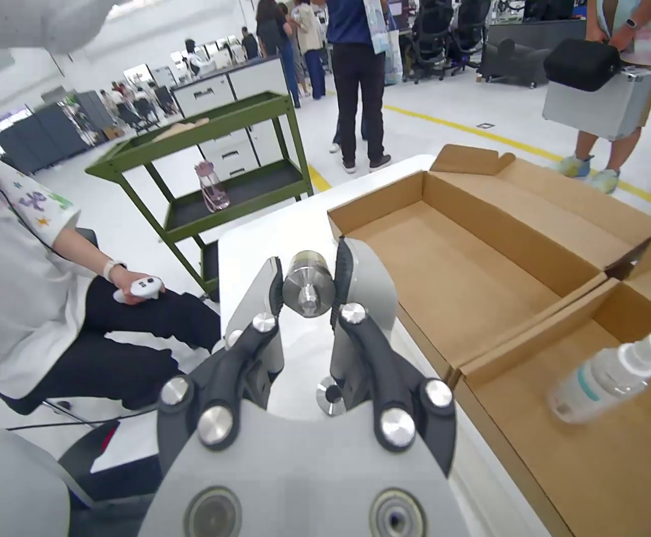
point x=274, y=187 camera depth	1081 millimetres.
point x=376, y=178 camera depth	616 millimetres.
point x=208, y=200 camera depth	1080 millimetres.
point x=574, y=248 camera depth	268 millimetres.
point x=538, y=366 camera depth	250 millimetres.
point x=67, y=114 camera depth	4115 millimetres.
